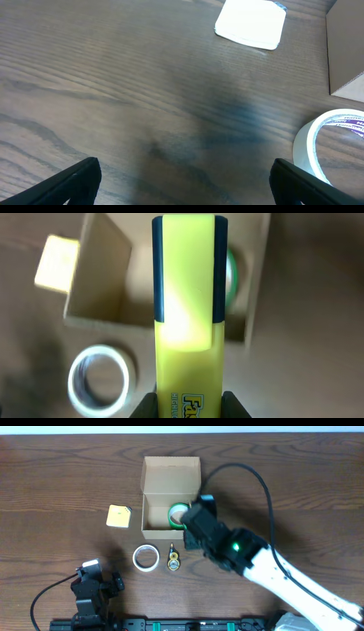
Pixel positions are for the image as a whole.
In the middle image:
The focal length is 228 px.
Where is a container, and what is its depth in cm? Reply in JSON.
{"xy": [98, 279], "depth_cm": 27.8}
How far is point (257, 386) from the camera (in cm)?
28.1
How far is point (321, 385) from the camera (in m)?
0.267
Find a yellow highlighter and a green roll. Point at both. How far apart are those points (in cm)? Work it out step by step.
Yellow highlighter: pixel (188, 307), depth ≈ 7.4 cm
Green roll: pixel (232, 269), depth ≈ 28.0 cm
Gap in the image plane ≈ 8.5 cm
Depth gap = 28.0 − 7.4 = 20.6 cm
Total distance = √(gap in the image plane² + depth gap²) = √(8.5² + 20.6²) = 22.3 cm
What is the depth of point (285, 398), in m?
0.273
